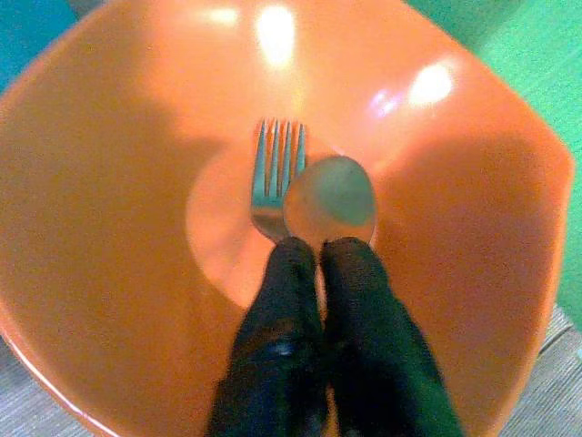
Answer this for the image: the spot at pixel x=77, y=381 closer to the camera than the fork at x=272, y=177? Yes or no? Yes
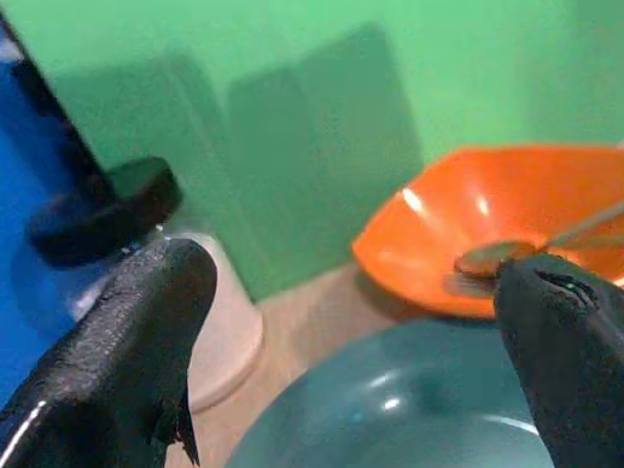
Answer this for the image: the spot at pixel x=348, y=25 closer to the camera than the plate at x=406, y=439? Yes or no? No
